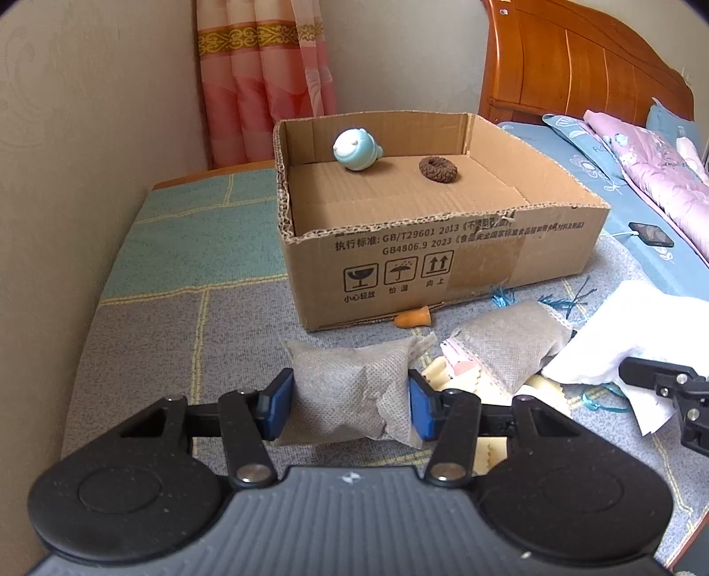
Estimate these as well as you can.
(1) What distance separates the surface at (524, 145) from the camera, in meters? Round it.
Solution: Roughly 0.29 meters.
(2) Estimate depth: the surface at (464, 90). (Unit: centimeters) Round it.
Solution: Close to 106 centimeters.
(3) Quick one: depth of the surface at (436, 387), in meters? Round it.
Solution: Roughly 0.19 meters.
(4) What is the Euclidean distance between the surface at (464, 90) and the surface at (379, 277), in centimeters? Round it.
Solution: 126 centimeters
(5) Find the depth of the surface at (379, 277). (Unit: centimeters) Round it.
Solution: I'd estimate 19 centimeters.
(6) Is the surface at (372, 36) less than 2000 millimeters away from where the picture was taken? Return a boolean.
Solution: true
